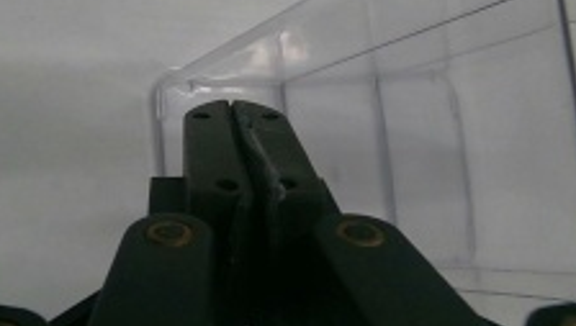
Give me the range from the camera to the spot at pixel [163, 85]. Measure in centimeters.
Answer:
Close to 14.7 cm.
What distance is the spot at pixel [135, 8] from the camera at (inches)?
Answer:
I'd estimate 5.7 in.
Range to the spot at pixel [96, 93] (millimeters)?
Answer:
Close to 135 mm.
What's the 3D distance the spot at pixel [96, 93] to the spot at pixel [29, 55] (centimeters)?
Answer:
approx 1.9 cm
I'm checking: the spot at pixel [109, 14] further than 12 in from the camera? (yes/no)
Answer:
No.
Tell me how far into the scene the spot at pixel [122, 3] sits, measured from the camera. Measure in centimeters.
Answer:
It's roughly 14.2 cm from the lens.
